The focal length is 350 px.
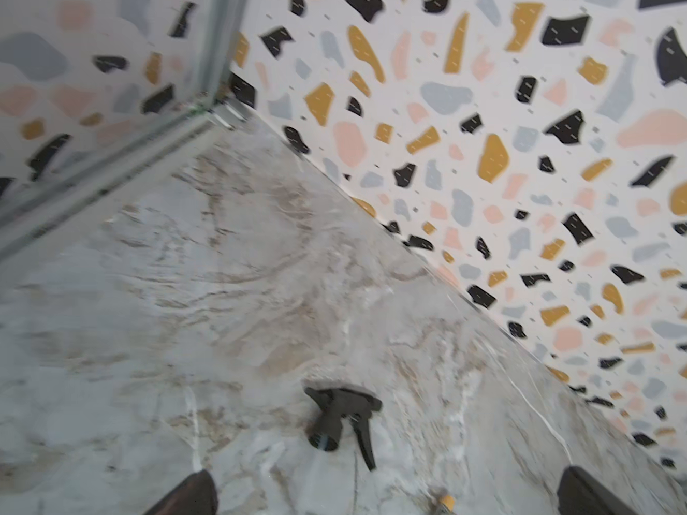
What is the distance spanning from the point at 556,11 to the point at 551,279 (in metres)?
0.34

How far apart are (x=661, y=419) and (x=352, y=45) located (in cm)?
84.0

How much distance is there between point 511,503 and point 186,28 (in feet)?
2.28

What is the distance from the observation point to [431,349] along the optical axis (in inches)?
19.13

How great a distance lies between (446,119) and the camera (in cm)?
45.6

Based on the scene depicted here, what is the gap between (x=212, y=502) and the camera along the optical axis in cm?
9.1

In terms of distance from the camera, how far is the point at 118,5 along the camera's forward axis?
37.5 centimetres

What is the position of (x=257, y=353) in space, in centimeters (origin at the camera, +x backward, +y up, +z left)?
(-37.2, -9.5, 8.7)

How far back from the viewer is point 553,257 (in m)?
0.51

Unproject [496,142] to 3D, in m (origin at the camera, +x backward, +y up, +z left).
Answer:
(-0.446, 0.140, -0.203)

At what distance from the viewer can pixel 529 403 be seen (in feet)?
1.73

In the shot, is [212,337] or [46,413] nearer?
[46,413]

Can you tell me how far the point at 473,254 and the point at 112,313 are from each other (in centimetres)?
48.1

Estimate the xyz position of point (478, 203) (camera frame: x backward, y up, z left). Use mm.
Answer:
(-504, 74, -203)

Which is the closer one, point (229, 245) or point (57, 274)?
point (57, 274)

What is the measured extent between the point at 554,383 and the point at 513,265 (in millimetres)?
242

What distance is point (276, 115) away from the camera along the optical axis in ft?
1.84

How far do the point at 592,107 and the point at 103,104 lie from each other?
543 millimetres

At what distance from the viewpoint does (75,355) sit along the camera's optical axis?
1.005 feet

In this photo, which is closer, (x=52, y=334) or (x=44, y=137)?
(x=52, y=334)

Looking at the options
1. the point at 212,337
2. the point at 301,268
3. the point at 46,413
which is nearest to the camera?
the point at 46,413

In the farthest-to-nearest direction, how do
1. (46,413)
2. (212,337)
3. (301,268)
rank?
(301,268)
(212,337)
(46,413)

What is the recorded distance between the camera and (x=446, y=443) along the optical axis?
0.42 m
